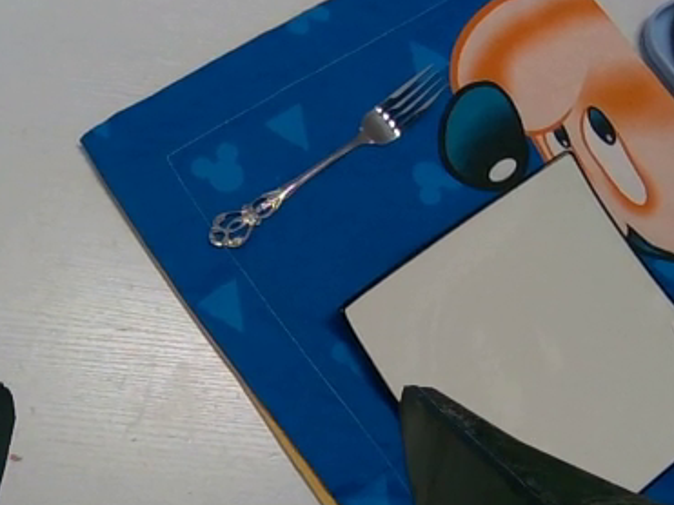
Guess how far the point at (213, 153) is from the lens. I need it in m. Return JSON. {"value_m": 0.494}
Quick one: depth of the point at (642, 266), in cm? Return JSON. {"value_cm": 54.4}
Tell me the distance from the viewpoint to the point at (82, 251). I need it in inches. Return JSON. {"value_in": 17.6}
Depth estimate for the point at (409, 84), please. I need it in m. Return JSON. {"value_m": 0.555}
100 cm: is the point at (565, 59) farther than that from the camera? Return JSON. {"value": false}
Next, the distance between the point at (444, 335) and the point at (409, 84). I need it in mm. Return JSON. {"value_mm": 192}
